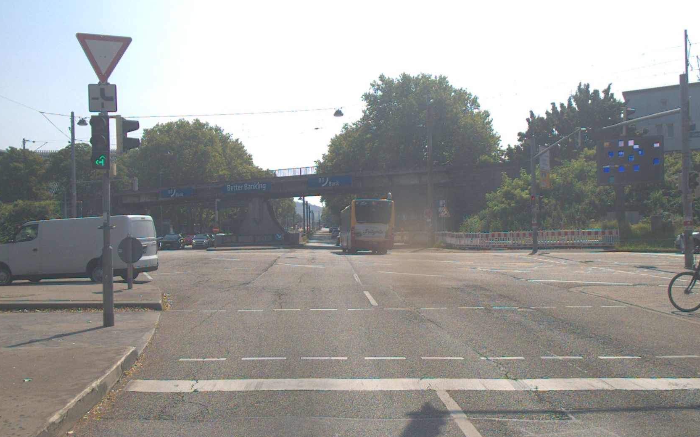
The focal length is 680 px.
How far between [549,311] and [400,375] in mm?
6344

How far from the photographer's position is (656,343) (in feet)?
29.9

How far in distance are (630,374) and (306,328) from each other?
16.2 feet

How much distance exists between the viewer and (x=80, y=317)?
38.7ft

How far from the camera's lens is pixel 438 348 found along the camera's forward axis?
867 centimetres

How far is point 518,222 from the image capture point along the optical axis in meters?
46.7

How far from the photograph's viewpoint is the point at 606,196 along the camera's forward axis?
45584mm

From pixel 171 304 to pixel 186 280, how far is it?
6.81 metres

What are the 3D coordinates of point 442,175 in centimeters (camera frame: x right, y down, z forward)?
(811, -355, 5971)

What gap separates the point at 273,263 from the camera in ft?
92.7

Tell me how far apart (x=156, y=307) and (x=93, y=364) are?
614 centimetres

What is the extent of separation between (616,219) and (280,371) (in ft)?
128

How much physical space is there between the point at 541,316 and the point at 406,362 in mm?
5021

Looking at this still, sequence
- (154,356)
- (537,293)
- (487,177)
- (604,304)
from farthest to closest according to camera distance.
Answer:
1. (487,177)
2. (537,293)
3. (604,304)
4. (154,356)

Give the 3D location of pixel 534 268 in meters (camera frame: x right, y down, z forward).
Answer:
(6.39, 1.66, 23.55)

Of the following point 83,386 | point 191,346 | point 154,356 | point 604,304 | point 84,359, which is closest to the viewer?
point 83,386

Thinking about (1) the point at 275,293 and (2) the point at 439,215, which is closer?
(1) the point at 275,293

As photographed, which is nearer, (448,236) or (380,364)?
(380,364)

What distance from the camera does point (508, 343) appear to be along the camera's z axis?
899cm

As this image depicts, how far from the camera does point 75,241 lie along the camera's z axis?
19415 mm

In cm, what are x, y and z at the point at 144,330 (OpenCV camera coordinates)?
(-314, 163, 1030)

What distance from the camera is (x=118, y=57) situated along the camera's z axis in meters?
10.6

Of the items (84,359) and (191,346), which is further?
(191,346)
